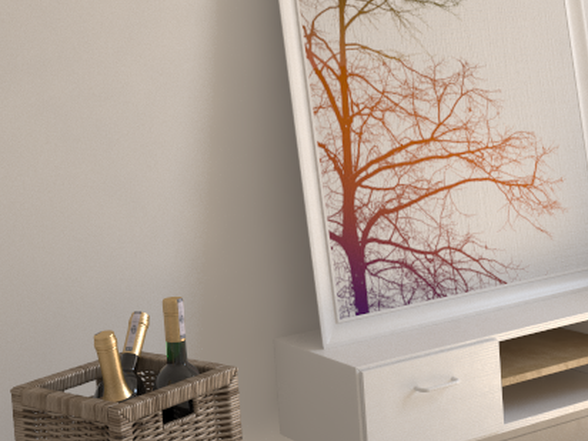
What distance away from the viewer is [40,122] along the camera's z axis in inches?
97.0

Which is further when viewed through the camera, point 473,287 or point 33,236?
point 473,287

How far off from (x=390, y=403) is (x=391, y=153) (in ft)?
1.81

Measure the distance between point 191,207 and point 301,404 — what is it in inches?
18.7

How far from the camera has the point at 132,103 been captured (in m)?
2.56

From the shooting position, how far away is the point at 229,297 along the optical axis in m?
2.71

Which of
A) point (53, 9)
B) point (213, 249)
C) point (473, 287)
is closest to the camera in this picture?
point (53, 9)

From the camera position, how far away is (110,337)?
206 centimetres

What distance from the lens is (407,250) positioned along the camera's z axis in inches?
109

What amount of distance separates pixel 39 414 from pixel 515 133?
4.34ft

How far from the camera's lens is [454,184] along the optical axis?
2837 mm

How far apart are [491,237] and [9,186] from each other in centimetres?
110

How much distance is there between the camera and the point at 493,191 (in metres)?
2.89

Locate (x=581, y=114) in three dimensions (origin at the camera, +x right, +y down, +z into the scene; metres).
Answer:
(0.70, -0.26, 3.03)

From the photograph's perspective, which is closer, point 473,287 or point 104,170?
point 104,170

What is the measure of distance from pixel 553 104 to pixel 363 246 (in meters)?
0.64

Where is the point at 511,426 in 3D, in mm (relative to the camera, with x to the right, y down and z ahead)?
(460, 430, 2711)

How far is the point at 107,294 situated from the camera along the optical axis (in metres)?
2.57

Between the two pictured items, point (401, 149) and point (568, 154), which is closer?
point (401, 149)

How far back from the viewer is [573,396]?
286 centimetres

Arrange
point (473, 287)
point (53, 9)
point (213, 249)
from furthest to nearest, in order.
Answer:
point (473, 287), point (213, 249), point (53, 9)

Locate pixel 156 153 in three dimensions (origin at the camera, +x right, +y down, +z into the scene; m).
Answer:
(-0.28, -0.14, 2.59)

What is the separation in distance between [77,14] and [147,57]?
172 mm
